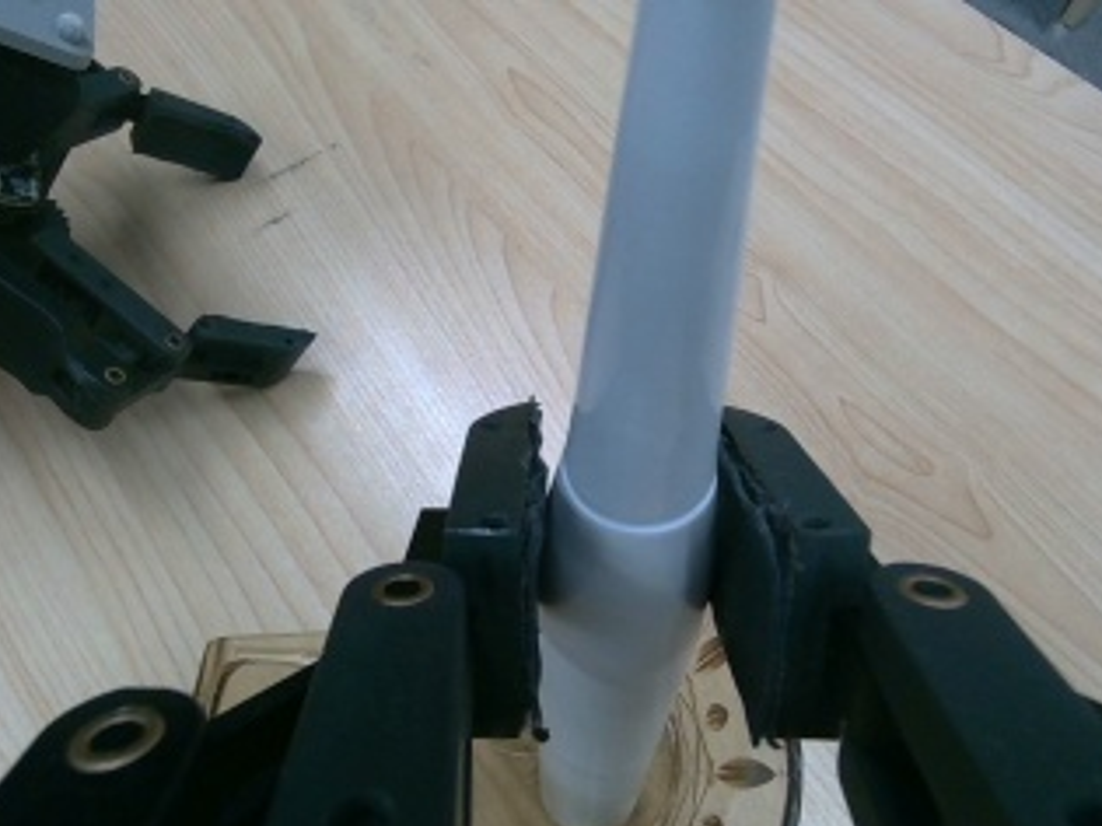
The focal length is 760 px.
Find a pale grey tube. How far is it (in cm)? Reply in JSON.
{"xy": [673, 264], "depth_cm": 7.6}
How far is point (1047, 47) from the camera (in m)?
1.139
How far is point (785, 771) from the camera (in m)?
0.096
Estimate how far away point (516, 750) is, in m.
0.201
